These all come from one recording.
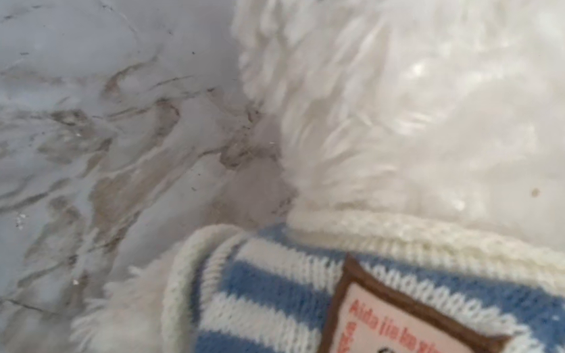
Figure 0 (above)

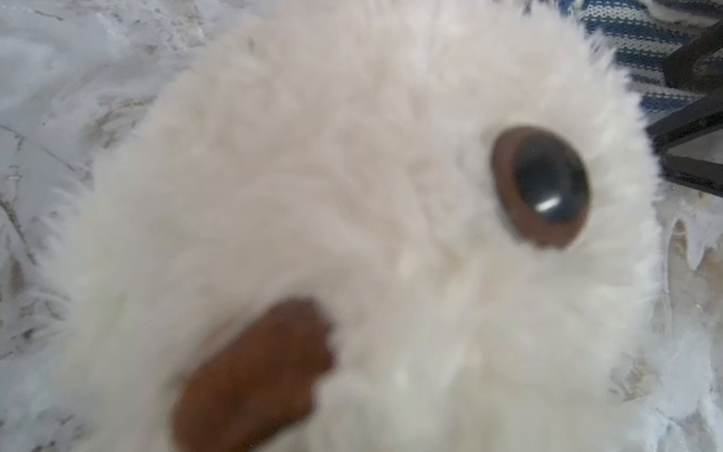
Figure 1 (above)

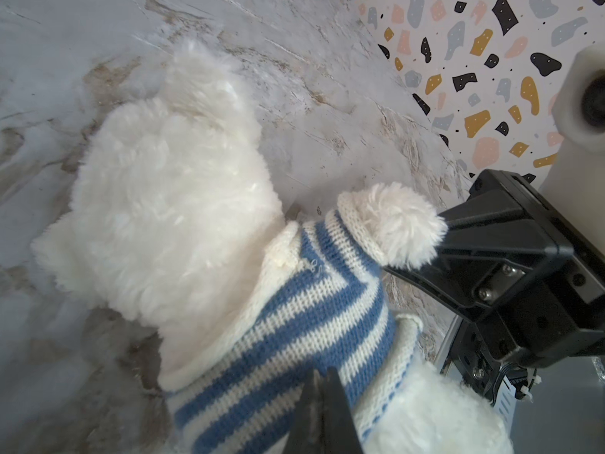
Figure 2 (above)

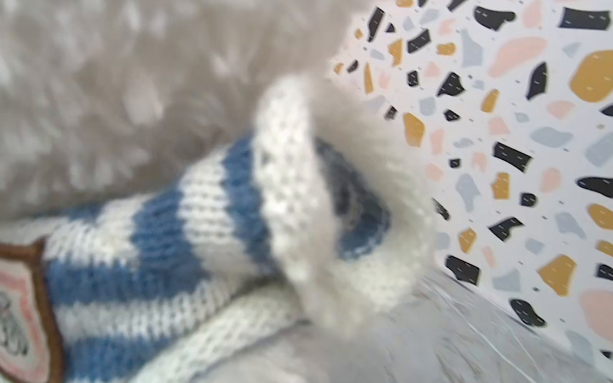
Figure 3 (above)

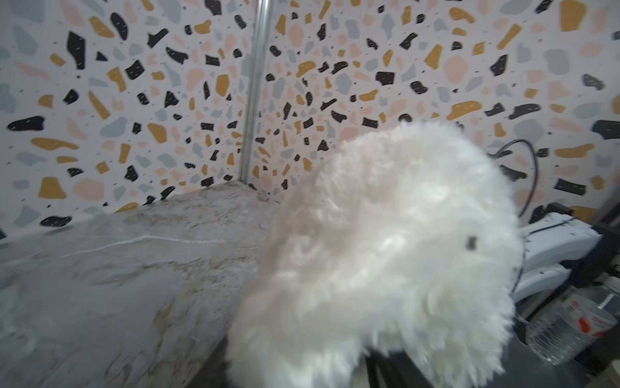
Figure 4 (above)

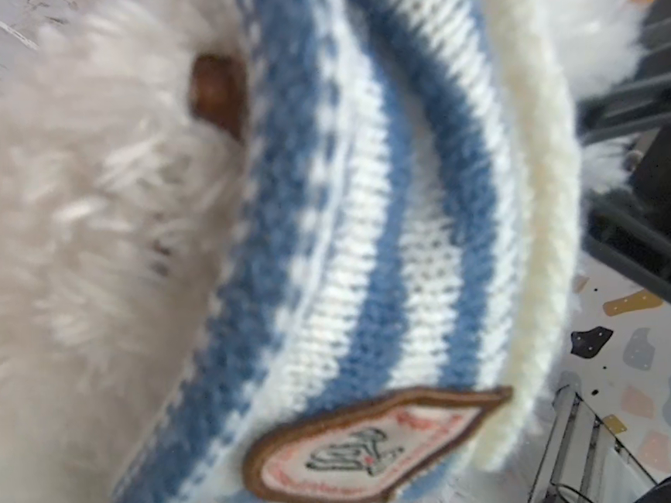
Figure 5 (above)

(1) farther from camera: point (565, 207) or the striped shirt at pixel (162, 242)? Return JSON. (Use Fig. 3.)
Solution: {"result": "point (565, 207)"}
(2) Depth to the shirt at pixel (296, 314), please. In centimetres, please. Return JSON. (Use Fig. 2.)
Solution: {"result_cm": 10.2}
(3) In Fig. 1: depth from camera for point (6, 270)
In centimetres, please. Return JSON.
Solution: {"result_cm": 18.4}
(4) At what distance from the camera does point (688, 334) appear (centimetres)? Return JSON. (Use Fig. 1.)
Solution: {"result_cm": 18.0}
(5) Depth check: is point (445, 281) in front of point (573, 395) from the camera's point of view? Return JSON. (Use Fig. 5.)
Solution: {"result": true}
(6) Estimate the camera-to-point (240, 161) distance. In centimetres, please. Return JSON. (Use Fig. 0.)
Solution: {"result_cm": 22.4}
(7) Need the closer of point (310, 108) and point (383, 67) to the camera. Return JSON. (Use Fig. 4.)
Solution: {"result": "point (383, 67)"}
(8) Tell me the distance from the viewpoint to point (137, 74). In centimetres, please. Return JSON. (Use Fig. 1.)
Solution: {"result_cm": 20.5}
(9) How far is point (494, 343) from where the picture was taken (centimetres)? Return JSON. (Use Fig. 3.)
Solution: {"result_cm": 55.4}
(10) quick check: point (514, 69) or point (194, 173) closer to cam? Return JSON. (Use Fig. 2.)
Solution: {"result": "point (194, 173)"}
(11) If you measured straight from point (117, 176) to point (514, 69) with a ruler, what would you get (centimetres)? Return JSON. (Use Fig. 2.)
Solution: {"result_cm": 65.0}
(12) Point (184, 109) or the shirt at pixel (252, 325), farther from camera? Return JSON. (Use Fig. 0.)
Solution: {"result": "point (184, 109)"}
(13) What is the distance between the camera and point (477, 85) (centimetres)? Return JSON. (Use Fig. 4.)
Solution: {"result_cm": 56.6}
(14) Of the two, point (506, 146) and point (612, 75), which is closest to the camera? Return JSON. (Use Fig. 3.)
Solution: {"result": "point (612, 75)"}
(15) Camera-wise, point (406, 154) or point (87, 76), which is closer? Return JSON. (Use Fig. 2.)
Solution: {"result": "point (87, 76)"}
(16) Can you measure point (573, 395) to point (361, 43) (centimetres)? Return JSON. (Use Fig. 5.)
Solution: {"result_cm": 71.3}
